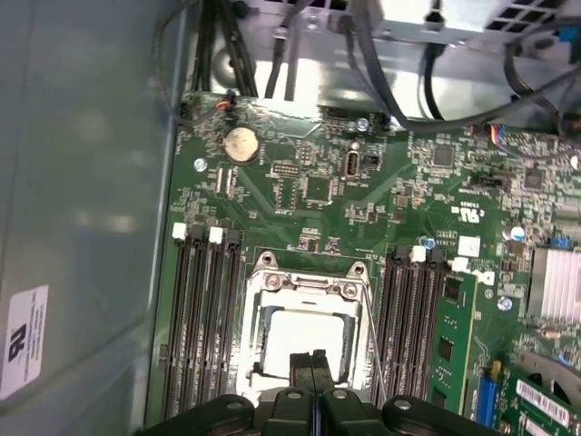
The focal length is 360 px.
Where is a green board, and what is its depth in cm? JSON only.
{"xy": [293, 204], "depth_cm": 21.8}
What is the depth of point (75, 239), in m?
0.128
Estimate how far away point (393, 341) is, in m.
0.217
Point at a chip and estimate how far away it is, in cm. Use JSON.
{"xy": [442, 153], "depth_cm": 22.0}
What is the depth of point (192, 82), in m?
0.228
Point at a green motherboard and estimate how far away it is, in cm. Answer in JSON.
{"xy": [440, 220], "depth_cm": 22.0}
